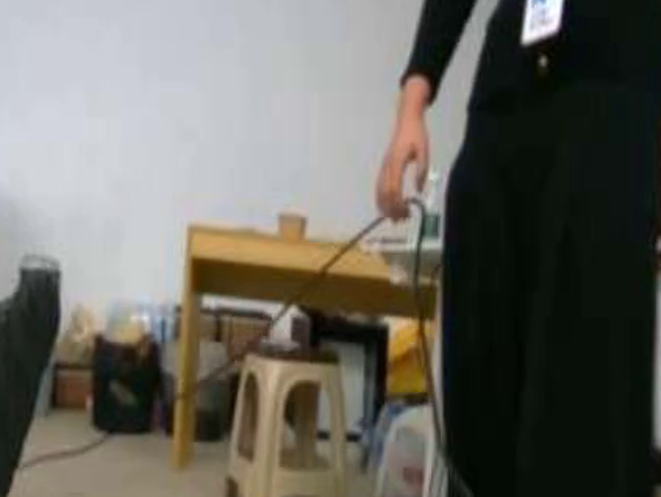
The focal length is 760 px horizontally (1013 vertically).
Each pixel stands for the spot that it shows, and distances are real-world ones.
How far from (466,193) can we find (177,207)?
3652mm

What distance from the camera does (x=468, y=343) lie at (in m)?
1.04

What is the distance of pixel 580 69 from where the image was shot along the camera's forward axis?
95.6 cm

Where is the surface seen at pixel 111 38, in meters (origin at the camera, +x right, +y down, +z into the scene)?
(-1.278, -0.916, 4.466)

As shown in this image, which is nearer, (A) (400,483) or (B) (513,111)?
(B) (513,111)

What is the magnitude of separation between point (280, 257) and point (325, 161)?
5.857 feet

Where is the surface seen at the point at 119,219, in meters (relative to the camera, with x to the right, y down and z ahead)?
(-1.236, -0.124, 4.444)

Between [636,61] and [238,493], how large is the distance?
2131 millimetres

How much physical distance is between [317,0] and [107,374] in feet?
7.30

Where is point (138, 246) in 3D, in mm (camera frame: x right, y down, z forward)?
(-1133, -7, 4468)

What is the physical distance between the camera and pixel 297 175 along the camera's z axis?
15.577 ft

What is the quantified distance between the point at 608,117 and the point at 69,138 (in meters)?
3.93

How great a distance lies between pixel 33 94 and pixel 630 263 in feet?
13.29

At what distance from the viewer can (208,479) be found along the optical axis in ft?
9.75

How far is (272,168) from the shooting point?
4.71m

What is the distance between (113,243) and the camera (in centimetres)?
442.7

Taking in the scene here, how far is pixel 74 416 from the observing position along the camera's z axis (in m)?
3.92

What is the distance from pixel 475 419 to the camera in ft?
3.39

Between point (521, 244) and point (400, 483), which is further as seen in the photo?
point (400, 483)

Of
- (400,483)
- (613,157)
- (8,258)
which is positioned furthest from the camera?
(8,258)

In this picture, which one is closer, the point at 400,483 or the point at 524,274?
the point at 524,274

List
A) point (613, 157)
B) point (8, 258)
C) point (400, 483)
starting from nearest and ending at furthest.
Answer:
point (613, 157), point (400, 483), point (8, 258)

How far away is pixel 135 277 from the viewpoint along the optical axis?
4.46 m
